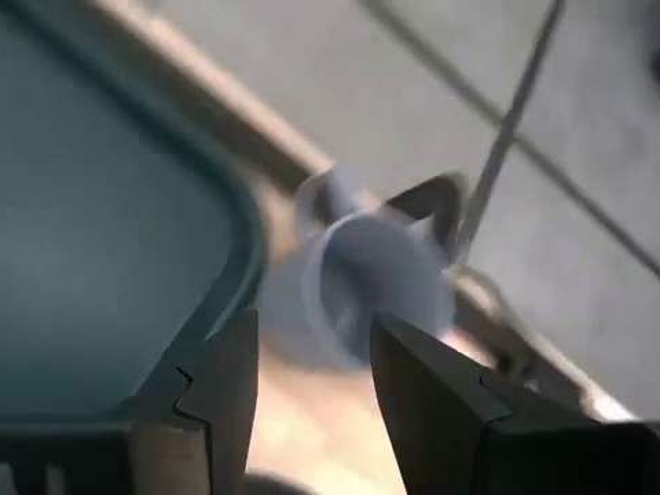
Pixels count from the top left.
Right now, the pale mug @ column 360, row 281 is 0.18 meters from the gripper tips.
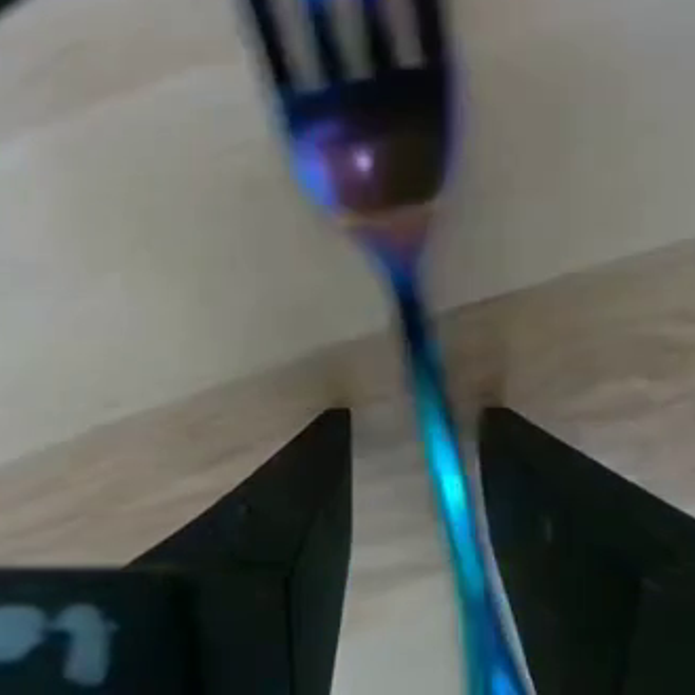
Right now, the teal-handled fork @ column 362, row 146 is 0.05 meters from the gripper tips.
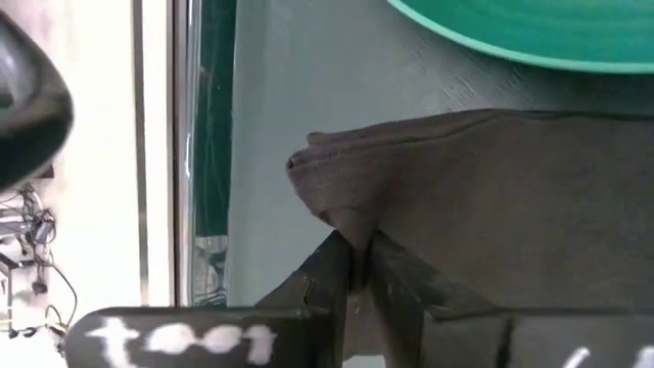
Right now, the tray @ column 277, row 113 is 0.12 meters from the gripper tips.
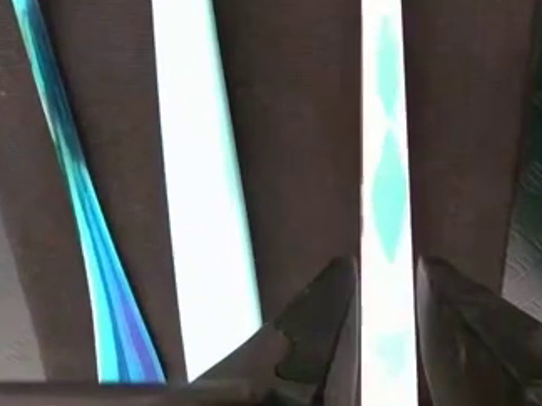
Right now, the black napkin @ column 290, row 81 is 0.05 meters from the gripper tips.
